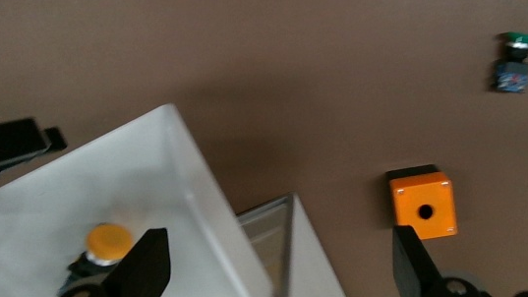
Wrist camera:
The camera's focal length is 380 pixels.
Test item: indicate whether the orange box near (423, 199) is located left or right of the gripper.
right
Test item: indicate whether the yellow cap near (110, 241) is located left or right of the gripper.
left
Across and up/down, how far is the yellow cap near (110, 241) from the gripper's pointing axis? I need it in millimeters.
left: 158 / down: 87
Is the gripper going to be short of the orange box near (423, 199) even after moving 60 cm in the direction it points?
no
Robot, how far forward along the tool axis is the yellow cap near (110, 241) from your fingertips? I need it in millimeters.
158
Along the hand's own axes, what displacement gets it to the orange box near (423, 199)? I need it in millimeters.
right: 167 / down: 115 / forward: 320
